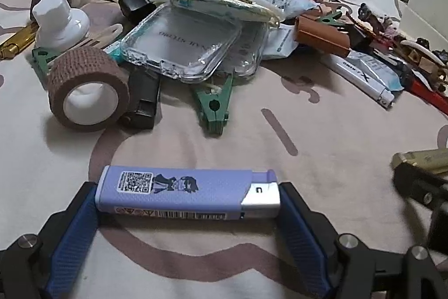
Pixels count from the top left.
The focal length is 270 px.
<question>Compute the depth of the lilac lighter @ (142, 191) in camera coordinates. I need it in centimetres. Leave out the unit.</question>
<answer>10.5</answer>
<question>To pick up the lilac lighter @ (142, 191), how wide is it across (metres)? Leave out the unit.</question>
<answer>0.021</answer>
